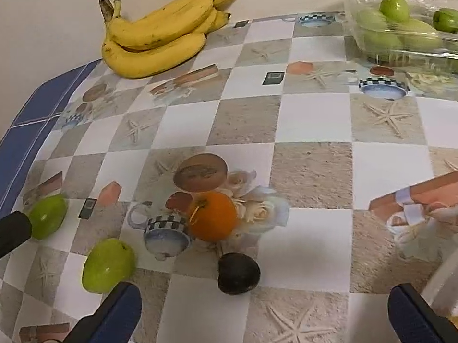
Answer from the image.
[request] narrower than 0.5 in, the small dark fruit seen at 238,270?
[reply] no
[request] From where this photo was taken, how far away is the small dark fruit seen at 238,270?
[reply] 18.6 cm
